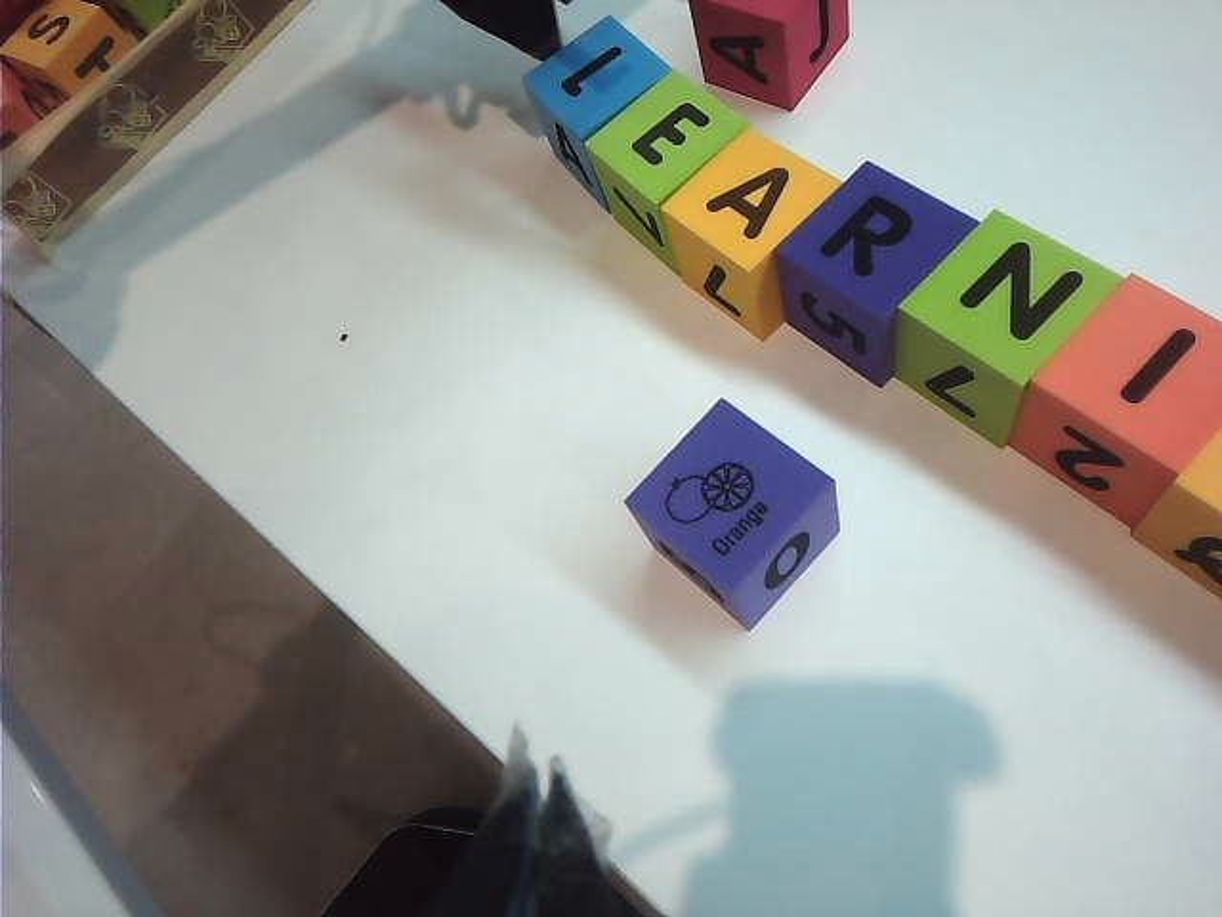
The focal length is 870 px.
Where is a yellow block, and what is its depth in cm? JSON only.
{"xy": [753, 191], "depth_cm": 34.1}
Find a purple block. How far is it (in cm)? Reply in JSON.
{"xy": [732, 507], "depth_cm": 29.2}
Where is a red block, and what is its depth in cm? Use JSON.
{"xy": [766, 48], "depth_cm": 38.9}
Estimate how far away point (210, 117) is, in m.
0.528
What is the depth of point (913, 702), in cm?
30.2
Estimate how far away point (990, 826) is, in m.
0.282
